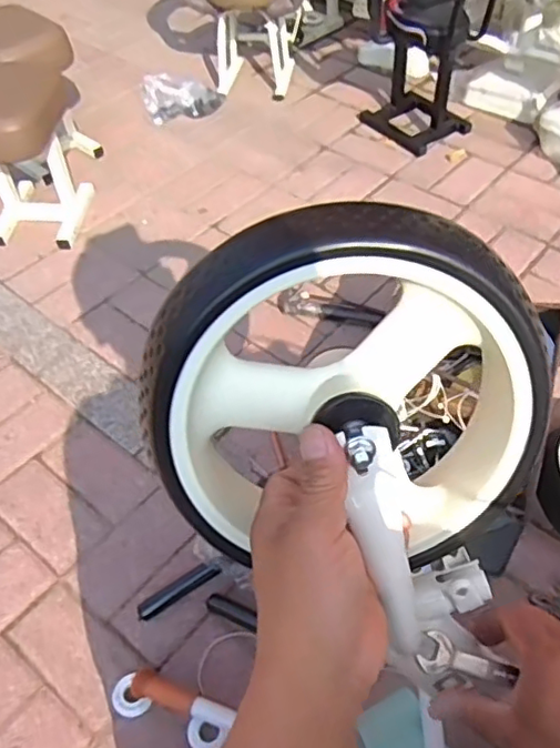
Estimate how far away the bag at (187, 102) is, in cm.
173.5
